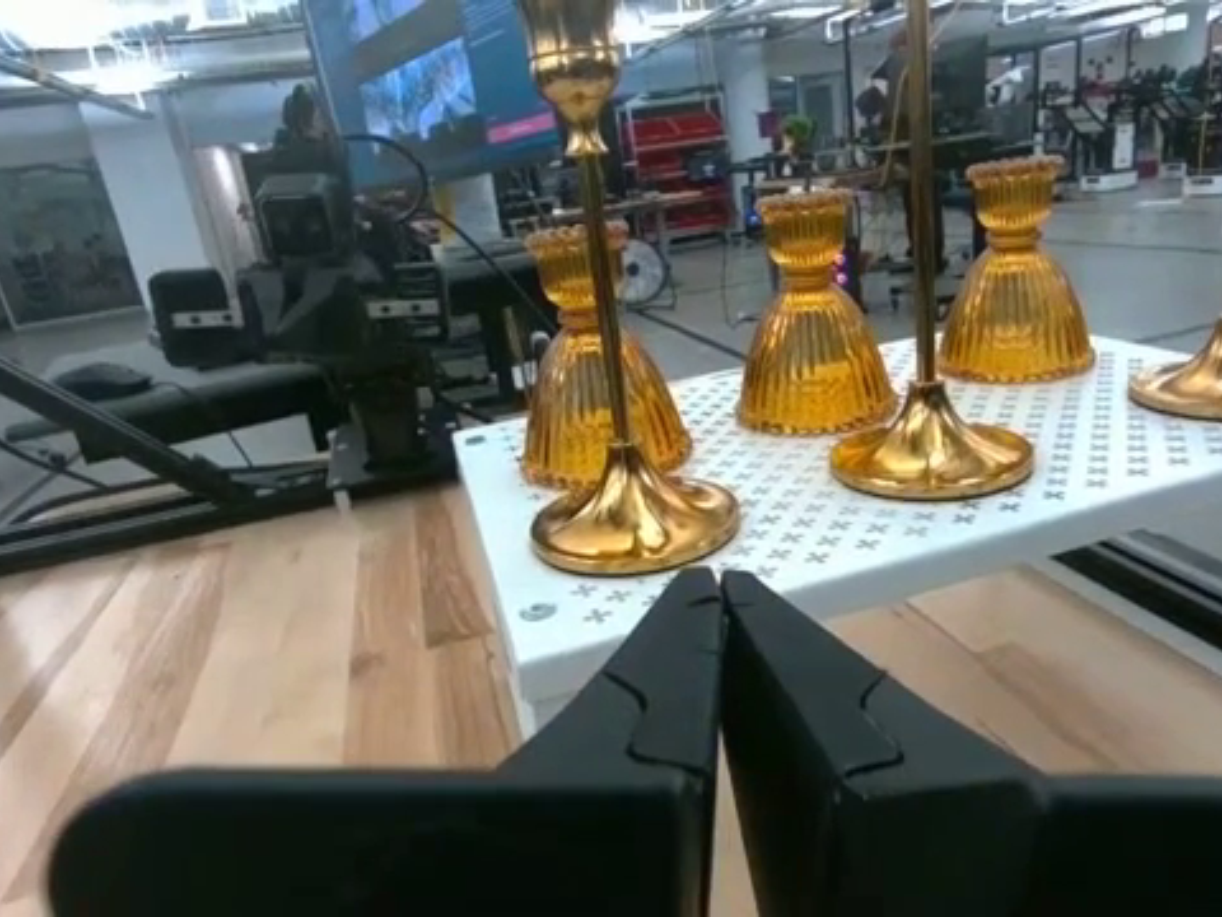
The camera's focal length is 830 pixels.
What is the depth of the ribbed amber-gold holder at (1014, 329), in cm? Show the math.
Physical span ≈ 10.0 cm
Edges: (1017, 161), (1017, 380)
Span in pixels = 380 − 161 = 219 px
Distance = focal length × physical span / span in pixels = 830 × 10.0 / 219 = 37.9 cm
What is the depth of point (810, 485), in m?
0.285
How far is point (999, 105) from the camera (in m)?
4.888
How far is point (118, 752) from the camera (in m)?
0.423
